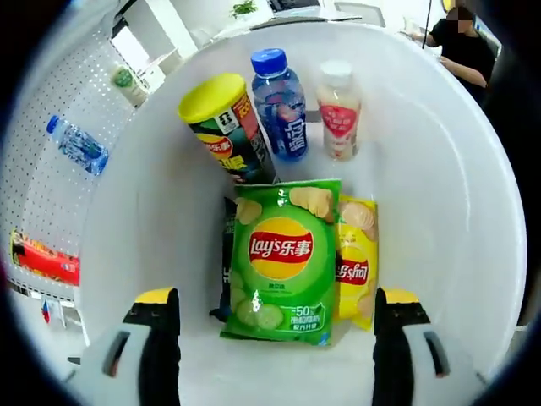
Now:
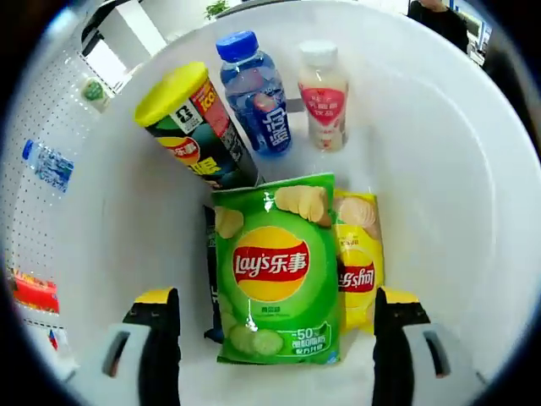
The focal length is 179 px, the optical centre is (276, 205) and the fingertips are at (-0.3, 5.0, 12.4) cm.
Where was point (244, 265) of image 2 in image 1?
[259, 246]
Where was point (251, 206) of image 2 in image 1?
[268, 200]
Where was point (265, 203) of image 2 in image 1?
[279, 199]
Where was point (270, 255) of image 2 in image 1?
[281, 240]
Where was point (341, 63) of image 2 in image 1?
[357, 83]
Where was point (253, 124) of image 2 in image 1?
[275, 130]
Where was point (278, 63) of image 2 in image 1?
[302, 78]
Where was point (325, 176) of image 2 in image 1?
[333, 181]
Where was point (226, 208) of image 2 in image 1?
[247, 199]
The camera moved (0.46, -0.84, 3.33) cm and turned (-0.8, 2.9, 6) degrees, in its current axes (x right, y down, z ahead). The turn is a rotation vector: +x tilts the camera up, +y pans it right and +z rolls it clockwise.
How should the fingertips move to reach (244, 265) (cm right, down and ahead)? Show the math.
Match in image 1: (259, 246)
Lens distortion: too large to triangulate
Depth by eye ~ 14.1 cm
Right of the camera ~ -2.6 cm
Down from the camera ~ 5.0 cm
From the fingertips = (right, down, depth) - fingertips = (-2.6, 5.0, 14.1) - (-0.3, 5.0, 12.4) = (-2.3, 0.0, 1.7) cm
Is that point where the fingertips would close? no
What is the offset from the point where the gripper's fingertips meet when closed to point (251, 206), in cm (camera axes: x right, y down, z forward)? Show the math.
Match in image 1: (268, 200)
Lens distortion: small
With the camera's turn undone = (268, 200) rotated by (0.8, -2.9, -6) degrees = (258, 199)
Shift in x = 258 - 251 = 7 px, too small to triangulate
Depth by eye ~ 16.3 cm
Right of the camera = (x - centre x) * depth / focal length = (251 - 276) * 16.3 / 179 = -2.3 cm
Down from the camera = (y - centre y) * depth / focal length = (206 - 205) * 16.3 / 179 = 0.1 cm
From the fingertips = (right, down, depth) - fingertips = (-2.3, 0.1, 16.3) - (-0.3, 5.0, 12.4) = (-2.0, -4.9, 3.9) cm
Is that point where the fingertips would close? no
